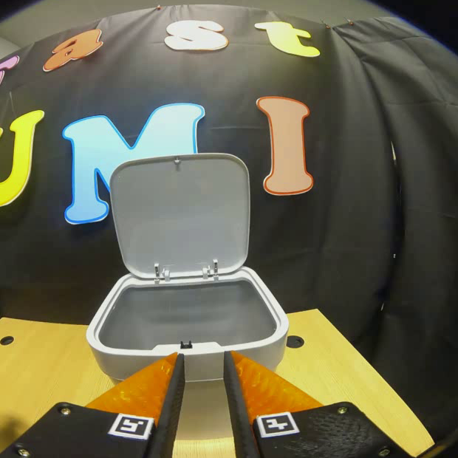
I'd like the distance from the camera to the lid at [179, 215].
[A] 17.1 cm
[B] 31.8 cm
B
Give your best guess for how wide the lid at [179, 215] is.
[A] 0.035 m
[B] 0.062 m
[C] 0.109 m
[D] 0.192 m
D
